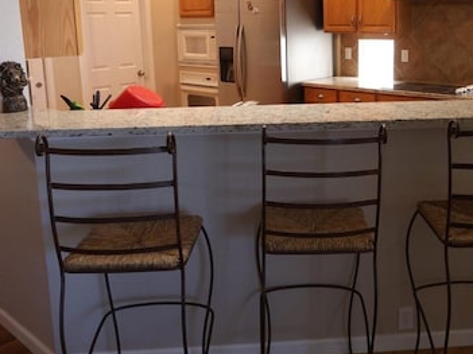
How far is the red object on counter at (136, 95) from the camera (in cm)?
274.4
